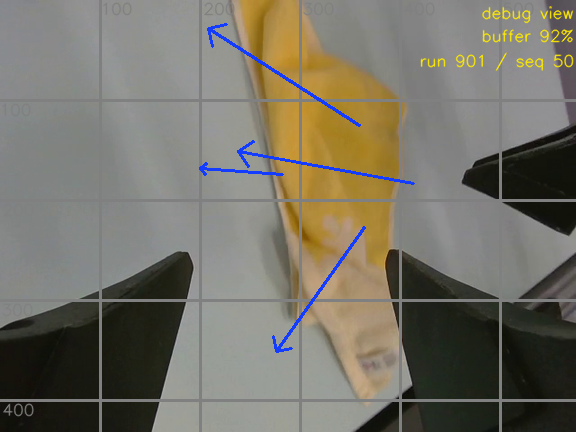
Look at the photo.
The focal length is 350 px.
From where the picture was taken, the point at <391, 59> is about 39.3 centimeters away.
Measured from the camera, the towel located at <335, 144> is 35.1 centimeters away.
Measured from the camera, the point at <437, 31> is 42.7 centimeters away.
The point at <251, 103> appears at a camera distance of 32.1 centimeters.
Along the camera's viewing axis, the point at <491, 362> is 7.3 centimeters out.
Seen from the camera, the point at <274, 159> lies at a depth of 32.5 centimeters.
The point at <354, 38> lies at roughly 37.1 centimeters from the camera.
